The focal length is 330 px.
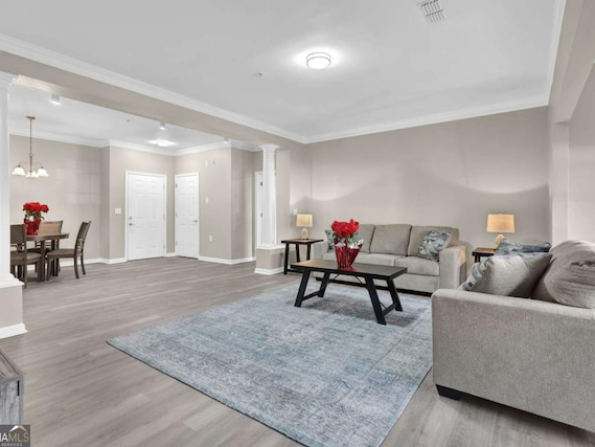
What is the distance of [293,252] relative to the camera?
258 inches

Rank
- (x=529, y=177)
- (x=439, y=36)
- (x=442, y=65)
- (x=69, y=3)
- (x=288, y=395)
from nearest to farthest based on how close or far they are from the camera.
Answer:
(x=288, y=395) < (x=69, y=3) < (x=439, y=36) < (x=442, y=65) < (x=529, y=177)

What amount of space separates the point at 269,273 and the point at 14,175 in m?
4.87

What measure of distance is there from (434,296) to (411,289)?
265 cm

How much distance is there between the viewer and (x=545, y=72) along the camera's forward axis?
3764mm

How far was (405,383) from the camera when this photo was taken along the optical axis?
218 cm

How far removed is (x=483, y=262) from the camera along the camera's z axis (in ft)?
6.61

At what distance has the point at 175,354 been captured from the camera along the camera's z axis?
8.62ft

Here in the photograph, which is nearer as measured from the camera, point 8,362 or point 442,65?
point 8,362

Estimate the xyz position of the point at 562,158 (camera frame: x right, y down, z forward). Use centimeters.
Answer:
(305, -75, 383)

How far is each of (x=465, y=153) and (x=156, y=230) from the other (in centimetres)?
682

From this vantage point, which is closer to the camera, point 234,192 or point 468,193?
point 468,193

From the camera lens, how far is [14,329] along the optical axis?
306 cm

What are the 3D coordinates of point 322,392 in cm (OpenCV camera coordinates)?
(16, 105, 208)

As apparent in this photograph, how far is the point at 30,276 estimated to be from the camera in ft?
18.7

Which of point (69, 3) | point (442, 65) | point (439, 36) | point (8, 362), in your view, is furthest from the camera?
point (442, 65)

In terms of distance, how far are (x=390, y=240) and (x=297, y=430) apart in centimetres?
392

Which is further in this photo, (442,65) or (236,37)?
(442,65)

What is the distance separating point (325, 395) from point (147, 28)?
3.21 m

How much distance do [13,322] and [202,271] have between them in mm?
3354

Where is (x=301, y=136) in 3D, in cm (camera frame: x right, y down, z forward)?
(8, -175, 672)

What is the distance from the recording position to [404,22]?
2.78 m

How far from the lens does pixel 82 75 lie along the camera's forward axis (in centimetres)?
347
